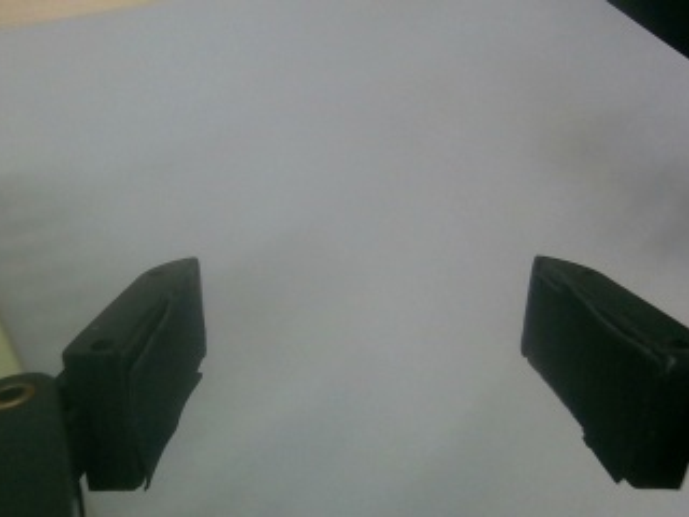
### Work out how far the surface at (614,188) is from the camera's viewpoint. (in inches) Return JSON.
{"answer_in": 13.6}

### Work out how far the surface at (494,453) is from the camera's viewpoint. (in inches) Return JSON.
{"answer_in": 8.3}

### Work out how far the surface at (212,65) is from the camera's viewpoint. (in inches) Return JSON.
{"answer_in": 11.9}

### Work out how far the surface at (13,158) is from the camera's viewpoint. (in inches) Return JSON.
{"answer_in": 8.9}

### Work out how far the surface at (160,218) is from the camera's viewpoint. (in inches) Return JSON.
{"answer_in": 9.0}

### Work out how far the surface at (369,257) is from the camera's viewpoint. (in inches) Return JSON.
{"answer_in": 9.9}

